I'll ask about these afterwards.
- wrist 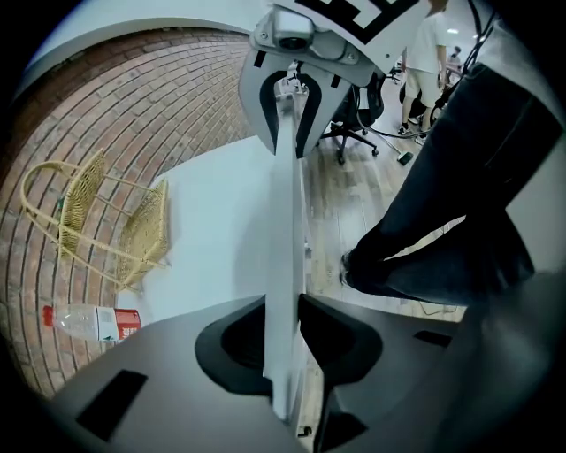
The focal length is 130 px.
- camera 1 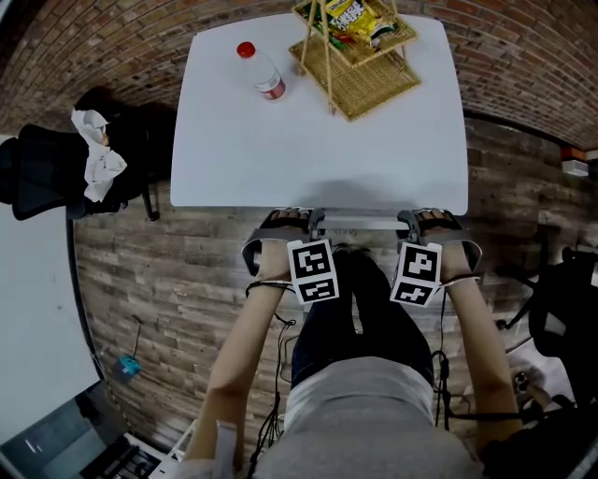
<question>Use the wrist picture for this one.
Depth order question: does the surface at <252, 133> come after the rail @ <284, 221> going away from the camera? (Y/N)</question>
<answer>Y</answer>
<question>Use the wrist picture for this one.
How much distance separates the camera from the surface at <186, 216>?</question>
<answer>25.7 cm</answer>
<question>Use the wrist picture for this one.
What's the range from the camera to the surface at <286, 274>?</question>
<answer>9.5 cm</answer>
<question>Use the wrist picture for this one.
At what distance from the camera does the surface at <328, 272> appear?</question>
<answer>81.3 cm</answer>
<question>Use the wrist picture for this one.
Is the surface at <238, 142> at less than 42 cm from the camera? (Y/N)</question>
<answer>Y</answer>
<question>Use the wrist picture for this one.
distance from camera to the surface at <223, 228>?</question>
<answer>21.6 cm</answer>
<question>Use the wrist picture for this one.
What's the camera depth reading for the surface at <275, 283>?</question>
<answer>9.4 cm</answer>
